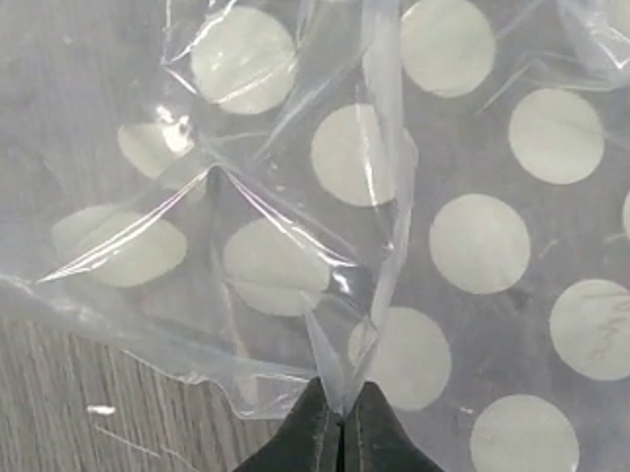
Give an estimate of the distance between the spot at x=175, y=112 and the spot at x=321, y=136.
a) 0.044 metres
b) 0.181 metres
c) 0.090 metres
a
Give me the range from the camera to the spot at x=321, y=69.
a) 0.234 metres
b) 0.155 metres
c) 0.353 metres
a
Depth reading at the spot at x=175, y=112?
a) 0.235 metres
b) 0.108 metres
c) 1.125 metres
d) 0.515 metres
a
